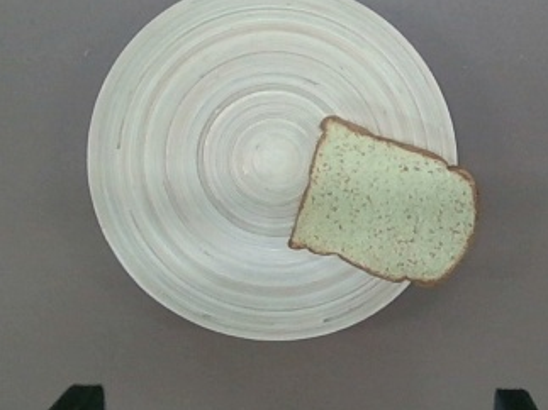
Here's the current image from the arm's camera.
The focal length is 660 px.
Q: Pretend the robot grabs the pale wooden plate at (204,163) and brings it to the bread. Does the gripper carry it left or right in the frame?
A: right
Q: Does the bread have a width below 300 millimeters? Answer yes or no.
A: yes
